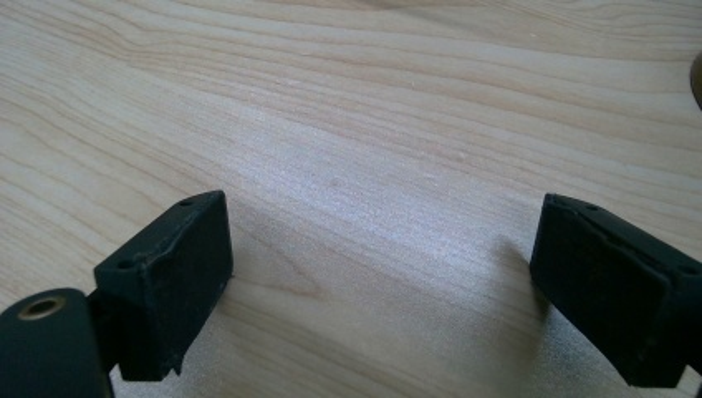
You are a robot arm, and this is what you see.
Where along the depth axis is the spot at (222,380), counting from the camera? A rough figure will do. The spot at (222,380) sits 9cm from the camera.
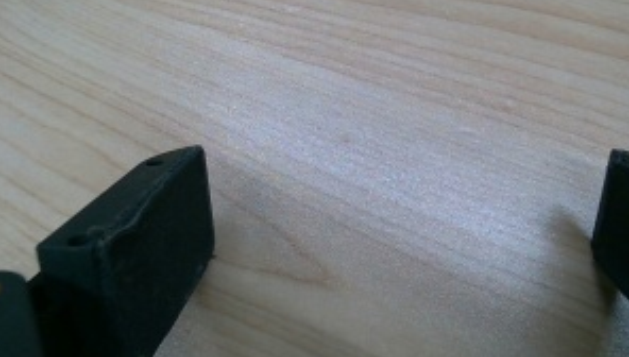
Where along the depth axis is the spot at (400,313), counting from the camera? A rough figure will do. The spot at (400,313) sits 9cm from the camera.
